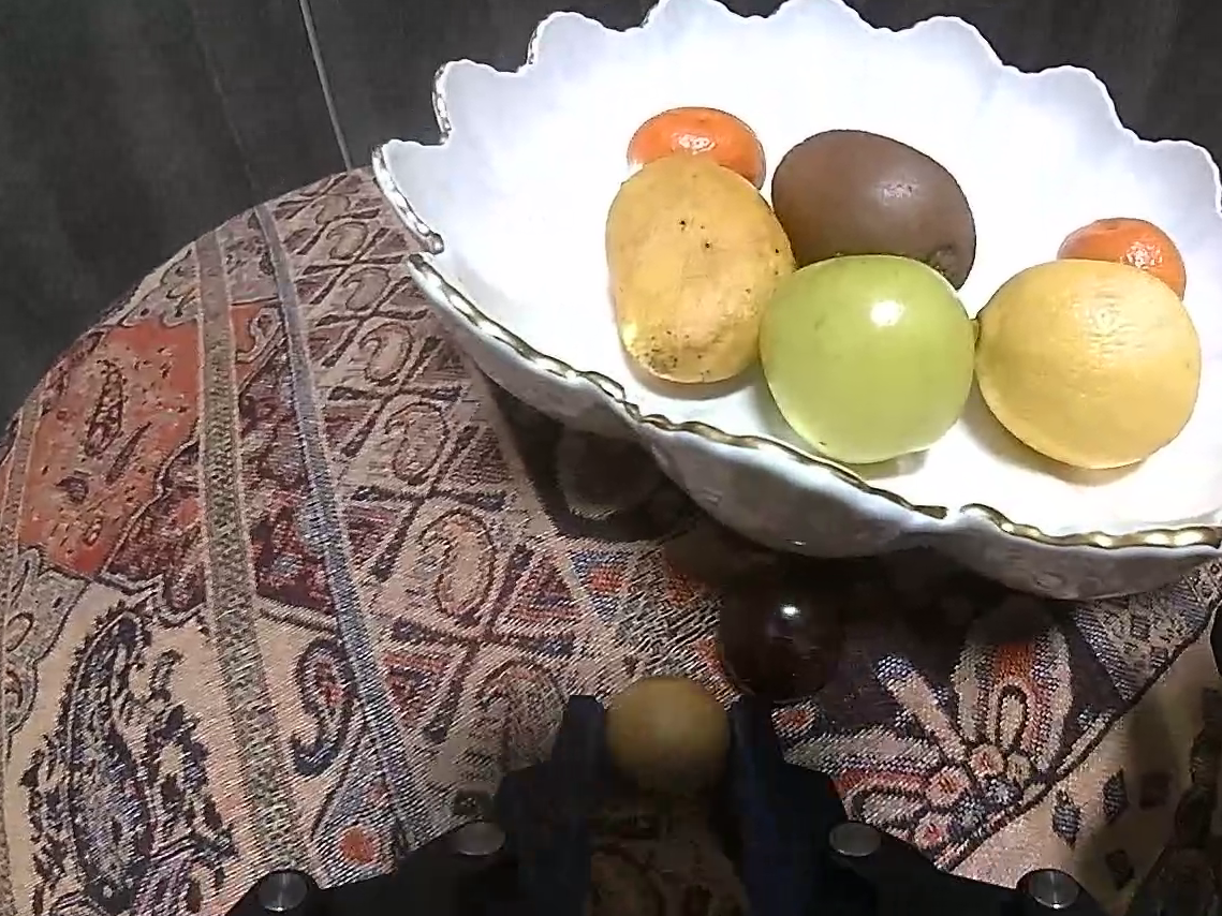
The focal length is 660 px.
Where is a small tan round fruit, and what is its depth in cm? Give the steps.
Position in the image: (663, 722)
Endpoints: (606, 735), (729, 735)
Size in the image = 729 − 606 = 123 px
Real size ≈ 2.2 cm
Distance from the camera = focal length × real size / size in the image = 660 × 2.2 / 123 = 11.8 cm
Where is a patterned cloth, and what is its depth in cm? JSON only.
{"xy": [276, 581], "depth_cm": 14.2}
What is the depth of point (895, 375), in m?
0.122
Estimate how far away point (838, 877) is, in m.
0.074
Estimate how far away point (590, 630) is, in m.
0.138
